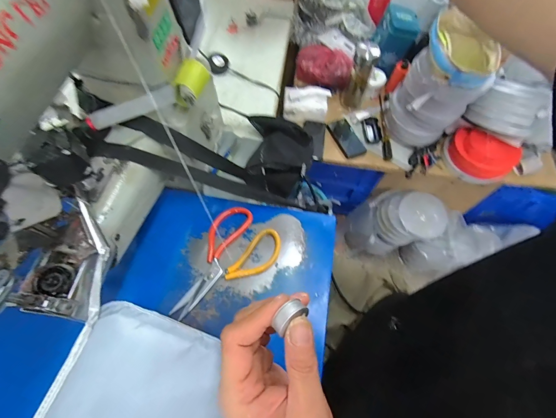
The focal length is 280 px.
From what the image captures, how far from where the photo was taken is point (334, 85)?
1.020 meters

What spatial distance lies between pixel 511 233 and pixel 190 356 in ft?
4.312

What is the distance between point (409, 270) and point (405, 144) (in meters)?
0.592

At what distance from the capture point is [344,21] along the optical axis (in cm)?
103.4

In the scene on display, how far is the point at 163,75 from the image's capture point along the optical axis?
14.28 inches

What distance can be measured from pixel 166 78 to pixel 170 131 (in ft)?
0.244

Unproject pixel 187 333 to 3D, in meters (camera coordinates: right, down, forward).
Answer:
(-0.112, 0.154, 0.348)

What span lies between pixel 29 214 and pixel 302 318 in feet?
0.954

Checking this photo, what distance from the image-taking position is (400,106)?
86.3 cm

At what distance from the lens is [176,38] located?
384 mm

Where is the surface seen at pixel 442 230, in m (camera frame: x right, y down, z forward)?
(0.620, 0.081, 1.062)

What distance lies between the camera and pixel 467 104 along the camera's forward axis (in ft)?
2.663

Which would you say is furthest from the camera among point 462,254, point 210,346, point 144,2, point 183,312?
point 462,254

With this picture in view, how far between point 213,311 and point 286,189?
256 mm

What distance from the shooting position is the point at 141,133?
39.2 centimetres

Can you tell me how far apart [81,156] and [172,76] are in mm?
165

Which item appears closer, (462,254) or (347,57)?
(347,57)

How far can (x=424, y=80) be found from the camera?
2.414 feet

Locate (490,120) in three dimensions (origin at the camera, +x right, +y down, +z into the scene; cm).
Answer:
(63.1, -26.3, 83.4)

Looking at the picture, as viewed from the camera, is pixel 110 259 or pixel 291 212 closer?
pixel 110 259

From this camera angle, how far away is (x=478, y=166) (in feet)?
2.779

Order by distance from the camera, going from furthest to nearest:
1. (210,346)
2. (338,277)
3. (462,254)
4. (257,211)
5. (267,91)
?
(462,254) > (267,91) > (338,277) > (257,211) > (210,346)

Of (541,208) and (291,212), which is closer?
(291,212)
